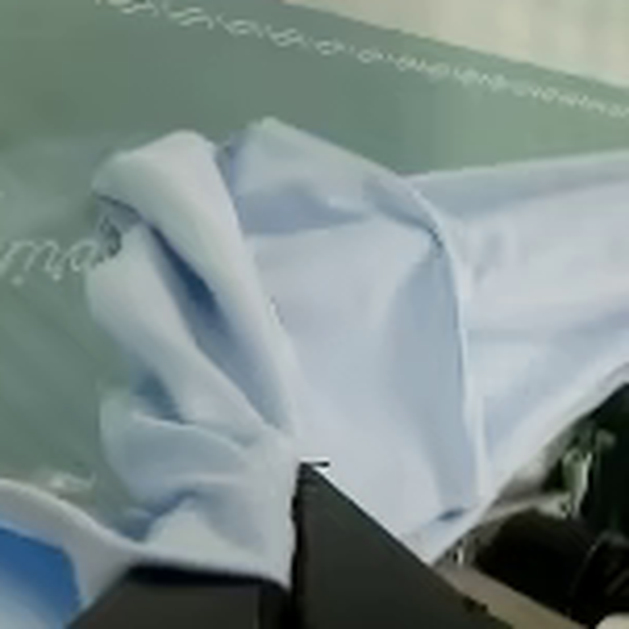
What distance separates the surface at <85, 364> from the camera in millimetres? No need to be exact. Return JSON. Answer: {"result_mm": 469}
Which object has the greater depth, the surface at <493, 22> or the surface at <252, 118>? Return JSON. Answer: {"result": "surface at <493, 22>"}
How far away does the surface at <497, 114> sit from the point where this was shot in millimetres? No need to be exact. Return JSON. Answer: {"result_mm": 714}
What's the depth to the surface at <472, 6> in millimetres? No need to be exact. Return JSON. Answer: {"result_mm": 683}
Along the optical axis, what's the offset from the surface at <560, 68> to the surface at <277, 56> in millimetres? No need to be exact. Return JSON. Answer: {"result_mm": -219}
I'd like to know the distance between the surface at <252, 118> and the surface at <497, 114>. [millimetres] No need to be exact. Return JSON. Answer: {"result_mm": 240}
